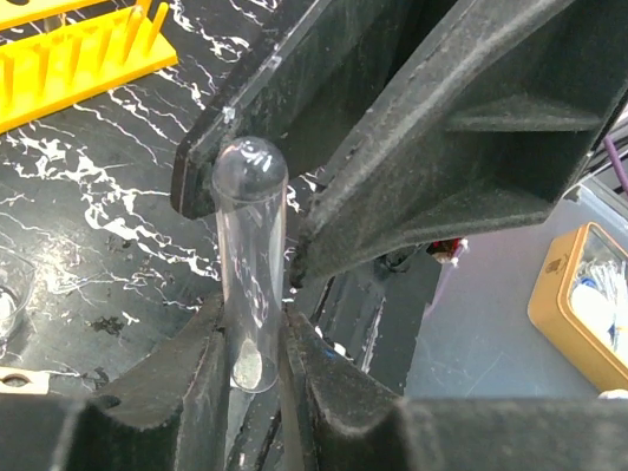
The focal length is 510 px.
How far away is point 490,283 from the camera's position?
2.273 feet

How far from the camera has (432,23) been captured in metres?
0.13

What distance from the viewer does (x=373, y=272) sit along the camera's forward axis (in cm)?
59.5

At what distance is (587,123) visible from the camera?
115 millimetres

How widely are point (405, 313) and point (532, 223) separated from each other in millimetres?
481

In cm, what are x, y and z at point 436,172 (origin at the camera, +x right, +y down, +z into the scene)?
(2.2, -1.2, 9.8)

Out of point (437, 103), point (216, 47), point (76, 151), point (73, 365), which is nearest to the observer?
point (437, 103)

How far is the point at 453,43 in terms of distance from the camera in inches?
3.22

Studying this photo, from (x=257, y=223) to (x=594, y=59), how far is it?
0.262 feet

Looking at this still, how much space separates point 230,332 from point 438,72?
0.07 m

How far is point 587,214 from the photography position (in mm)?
885

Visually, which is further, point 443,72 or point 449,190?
point 449,190

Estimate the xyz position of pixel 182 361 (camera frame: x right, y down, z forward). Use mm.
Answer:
(-24, 23, 92)

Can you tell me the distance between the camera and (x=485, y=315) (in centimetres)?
66.1

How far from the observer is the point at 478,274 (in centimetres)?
68.7

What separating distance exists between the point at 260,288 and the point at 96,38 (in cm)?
51.2

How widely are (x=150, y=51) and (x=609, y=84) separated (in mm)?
514

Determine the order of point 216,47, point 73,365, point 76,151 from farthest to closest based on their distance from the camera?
1. point 216,47
2. point 76,151
3. point 73,365

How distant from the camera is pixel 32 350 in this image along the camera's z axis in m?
0.38

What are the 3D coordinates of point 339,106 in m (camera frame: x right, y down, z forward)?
(0.005, -0.029, 0.116)

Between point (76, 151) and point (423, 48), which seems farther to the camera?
point (76, 151)

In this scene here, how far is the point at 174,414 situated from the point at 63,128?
1.560 ft

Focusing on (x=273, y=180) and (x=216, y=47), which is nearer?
(x=273, y=180)
